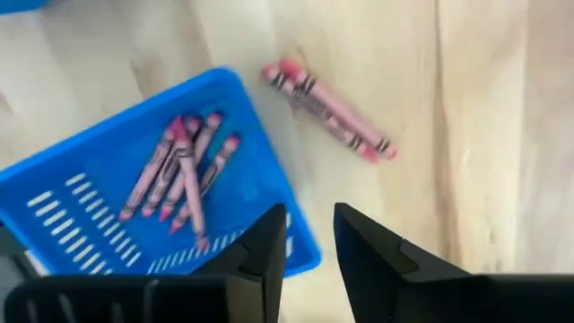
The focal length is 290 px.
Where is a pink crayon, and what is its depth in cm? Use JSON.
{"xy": [308, 84], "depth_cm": 17.3}
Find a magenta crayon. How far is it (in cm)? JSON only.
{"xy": [164, 146], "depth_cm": 18.8}
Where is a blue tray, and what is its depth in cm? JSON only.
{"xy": [66, 187], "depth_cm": 18.6}
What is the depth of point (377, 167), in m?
0.194
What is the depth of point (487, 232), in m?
0.207
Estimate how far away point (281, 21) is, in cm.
16.6
